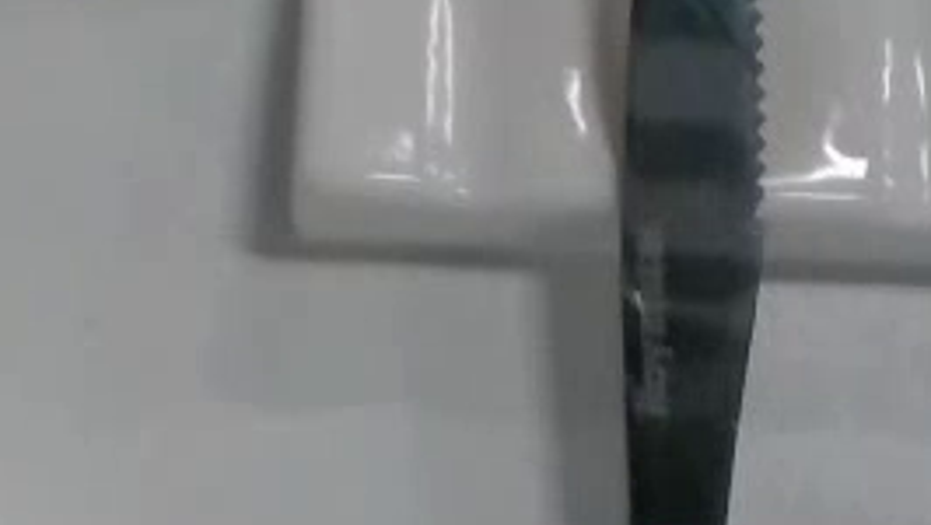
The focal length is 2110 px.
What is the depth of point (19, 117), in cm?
27.6
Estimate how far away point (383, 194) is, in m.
0.260
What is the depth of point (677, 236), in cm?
25.8
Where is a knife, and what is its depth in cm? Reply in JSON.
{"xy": [687, 425], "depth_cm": 26.2}
